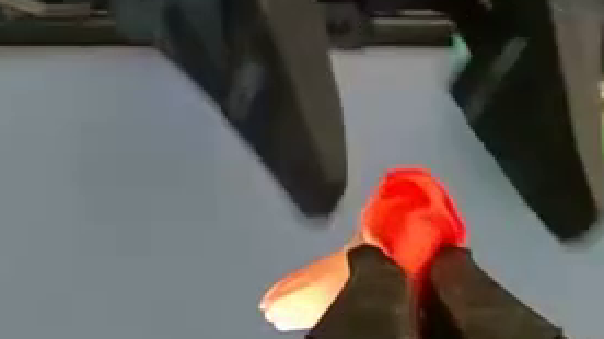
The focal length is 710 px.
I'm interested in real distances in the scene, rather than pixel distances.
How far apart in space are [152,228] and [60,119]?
0.13 metres

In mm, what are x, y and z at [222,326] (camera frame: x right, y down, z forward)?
(-41, 81, 368)

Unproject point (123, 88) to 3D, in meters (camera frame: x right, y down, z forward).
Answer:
(-0.130, -0.059, 0.525)

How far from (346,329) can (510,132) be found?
0.11 m

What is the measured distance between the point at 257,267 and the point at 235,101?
263mm

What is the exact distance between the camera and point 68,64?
54.9cm

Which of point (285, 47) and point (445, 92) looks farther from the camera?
point (445, 92)

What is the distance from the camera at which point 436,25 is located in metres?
0.57

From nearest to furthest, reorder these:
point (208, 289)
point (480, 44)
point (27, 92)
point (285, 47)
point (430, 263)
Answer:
point (430, 263) < point (285, 47) < point (480, 44) < point (208, 289) < point (27, 92)

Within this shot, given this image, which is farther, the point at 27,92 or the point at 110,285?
the point at 27,92

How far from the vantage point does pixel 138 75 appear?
540 millimetres

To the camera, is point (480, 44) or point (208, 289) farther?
point (208, 289)

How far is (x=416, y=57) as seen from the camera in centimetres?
56.0

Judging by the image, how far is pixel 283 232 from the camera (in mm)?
418

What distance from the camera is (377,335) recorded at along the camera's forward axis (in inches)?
2.97

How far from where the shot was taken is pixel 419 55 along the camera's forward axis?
0.56 m

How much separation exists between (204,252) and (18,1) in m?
0.30

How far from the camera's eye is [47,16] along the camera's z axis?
0.57 meters

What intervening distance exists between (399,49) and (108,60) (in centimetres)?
22.9

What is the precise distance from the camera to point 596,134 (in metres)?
0.15

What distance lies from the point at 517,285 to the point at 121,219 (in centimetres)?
23.2

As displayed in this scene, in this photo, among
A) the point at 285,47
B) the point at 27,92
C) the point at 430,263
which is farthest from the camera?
the point at 27,92

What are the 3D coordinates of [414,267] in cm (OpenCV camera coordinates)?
(1.6, 1.4, 9.8)
